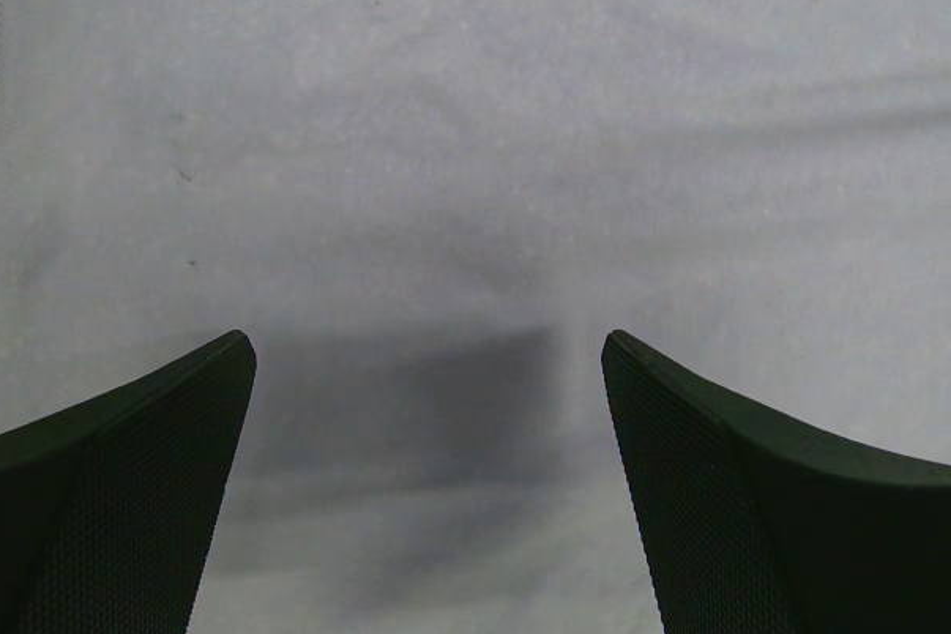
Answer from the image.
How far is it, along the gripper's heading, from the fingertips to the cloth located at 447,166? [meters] 0.047
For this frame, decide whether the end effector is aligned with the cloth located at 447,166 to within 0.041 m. Yes.
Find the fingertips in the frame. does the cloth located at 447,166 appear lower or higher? Higher.
